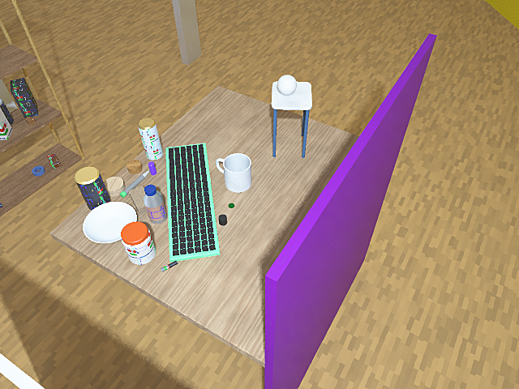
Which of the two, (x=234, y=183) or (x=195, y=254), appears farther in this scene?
(x=234, y=183)

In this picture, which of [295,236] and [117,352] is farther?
[117,352]

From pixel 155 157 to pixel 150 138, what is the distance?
0.255ft

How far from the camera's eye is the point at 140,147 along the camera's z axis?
7.843 ft

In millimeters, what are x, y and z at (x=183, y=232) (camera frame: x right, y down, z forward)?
(-204, 104, 1149)

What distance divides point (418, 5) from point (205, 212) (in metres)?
3.167

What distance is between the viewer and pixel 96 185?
1154mm

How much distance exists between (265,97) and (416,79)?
1.675 metres

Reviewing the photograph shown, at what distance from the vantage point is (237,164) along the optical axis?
1.287 metres

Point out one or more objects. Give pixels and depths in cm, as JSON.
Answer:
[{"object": "cylinder", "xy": [134, 167], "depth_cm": 130.9}, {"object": "marker", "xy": [134, 184], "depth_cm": 127.1}]

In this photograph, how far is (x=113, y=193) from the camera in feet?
4.102

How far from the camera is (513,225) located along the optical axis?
78.97 inches

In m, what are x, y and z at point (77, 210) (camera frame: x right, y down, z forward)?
(-0.523, 0.045, 1.226)

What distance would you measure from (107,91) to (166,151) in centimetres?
162.1

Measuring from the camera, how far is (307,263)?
2.555 ft

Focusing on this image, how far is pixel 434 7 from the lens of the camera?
3473 millimetres

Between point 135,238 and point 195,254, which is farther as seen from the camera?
point 195,254

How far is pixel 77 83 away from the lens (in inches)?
110.59
